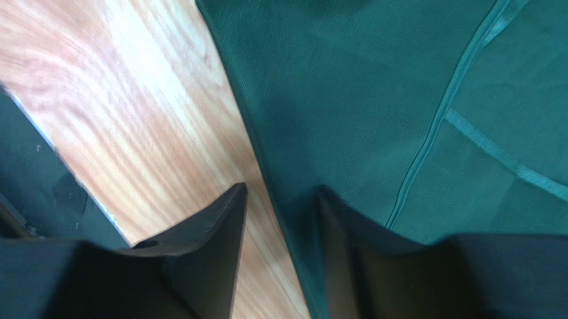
(1) How much farther from the viewer is the spot at (262, 171) than the spot at (205, 297)? Report lengths in inches.
Solution: 2.9
(2) How much distance separates the camera from the spot at (122, 51)? Report lengths in inches.
Solution: 5.1
(3) From where the camera stands, is the spot at (33, 159) or the spot at (55, 305) closer?
Solution: spot at (55, 305)
(4) Tell me: the spot at (136, 126) or the spot at (471, 114), which is nearer the camera?
Solution: spot at (136, 126)
(5) If you measured straight from the spot at (205, 297) to the spot at (55, 305) with a ruler, what would you get? Report lengths in inches.
Solution: 2.1
